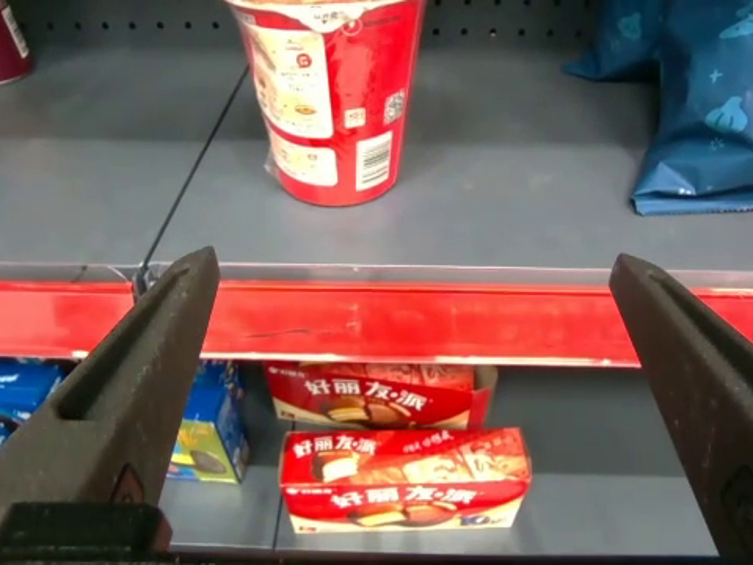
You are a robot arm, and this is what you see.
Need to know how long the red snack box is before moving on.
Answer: Approx. 231 millimeters
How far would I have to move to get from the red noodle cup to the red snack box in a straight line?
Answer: Approx. 355 millimeters
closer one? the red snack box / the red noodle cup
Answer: The red noodle cup
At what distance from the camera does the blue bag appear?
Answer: Approx. 245 millimeters
